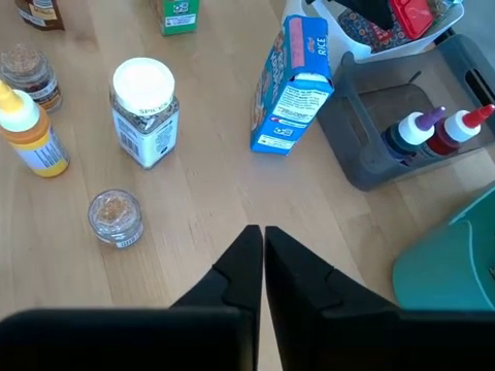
<question>If a plate must go to the right of both the yellow bottle @ 23,119 and the white-capped jar @ 144,101 in the image, which one must it go beside, the yellow bottle @ 23,119 or the white-capped jar @ 144,101?</question>
<answer>The white-capped jar</answer>
<question>Which side edge of the image does the yellow bottle @ 23,119 manage to be nearer to than the white-capped jar @ 144,101, right or left?</question>
<answer>Left</answer>
<question>Would the small jar @ 114,210 survive a crop that discards the left half of the image?</question>
<answer>No</answer>
